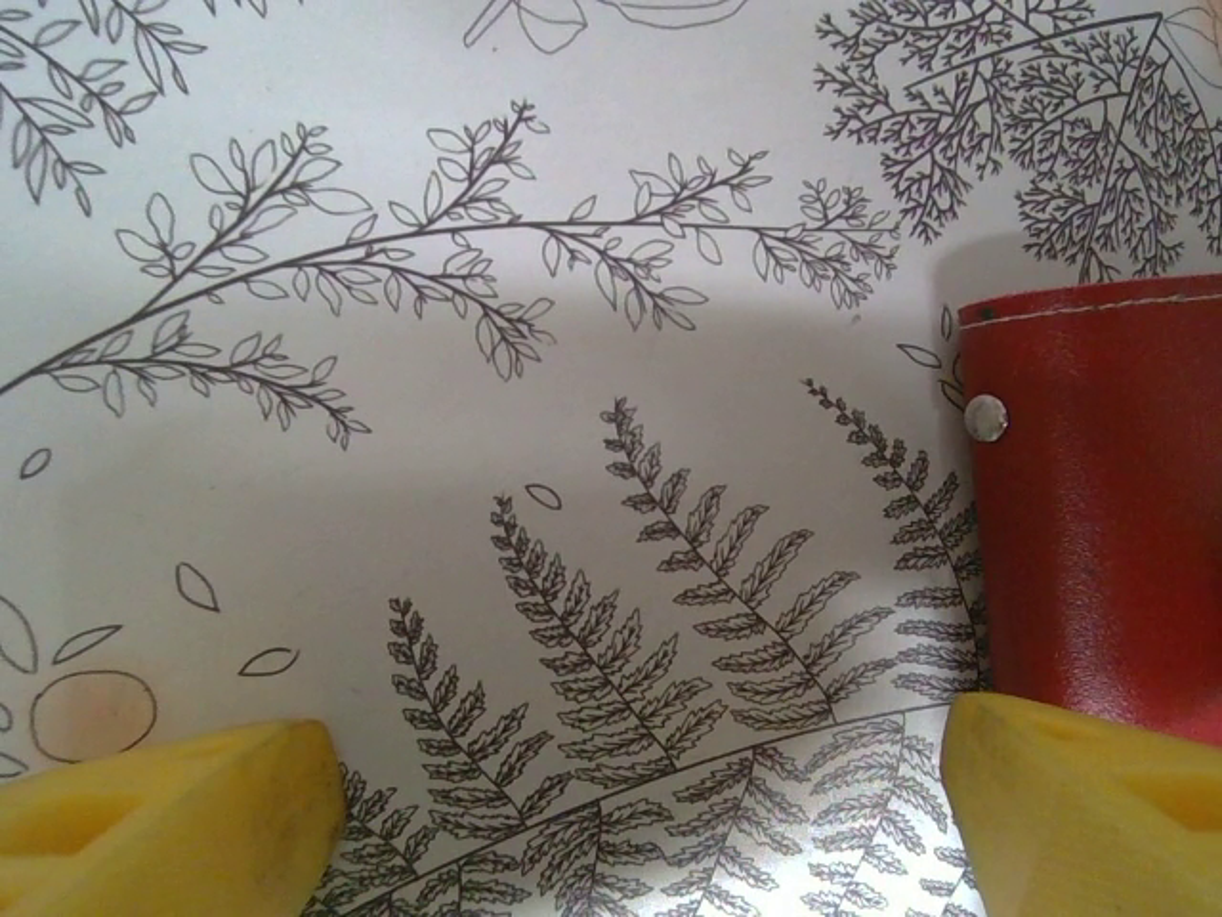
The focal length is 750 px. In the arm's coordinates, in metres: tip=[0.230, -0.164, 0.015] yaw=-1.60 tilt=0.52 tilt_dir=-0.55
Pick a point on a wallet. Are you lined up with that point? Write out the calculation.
Wallet: at (1093, 383)
Spot straight below the gripper: (617, 713)
Gap right in the picture ≈ 0.060 m
Gap up in the picture ≈ 0.043 m
Picture right, in the arm's axes = (cos(yaw), sin(yaw)) = (cos(-1.60), sin(-1.60)) = (-0.029, -1.000)
Picture up, in the arm's axes = (-sin(yaw), cos(yaw)) = (1.000, -0.029)
Move = gap right · picture right + gap up · picture up = 0.060 · (-0.029, -1.000) + 0.043 · (1.000, -0.029) = (0.041, -0.061) m
New position = tip + move = (0.230, -0.164) + (0.041, -0.061) = (0.271, -0.225) m
Distance to move = √(0.041² + (-0.061)²) = 0.073 m
Lined up (within 0.02 m)? 0.073 ≥ 0.02, so no
